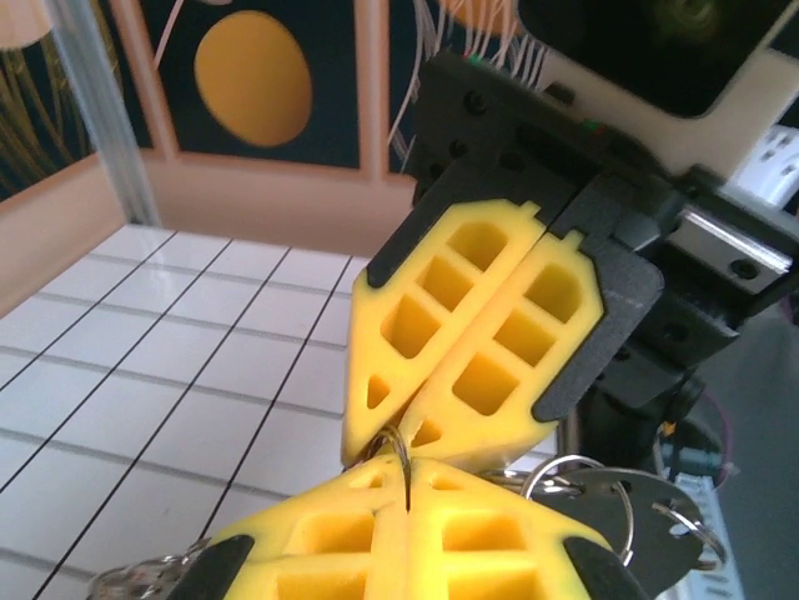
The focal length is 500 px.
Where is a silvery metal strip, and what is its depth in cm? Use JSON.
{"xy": [76, 34], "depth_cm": 69.5}
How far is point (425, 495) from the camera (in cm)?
7.5
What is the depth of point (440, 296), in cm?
11.1
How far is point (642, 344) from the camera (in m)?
0.139
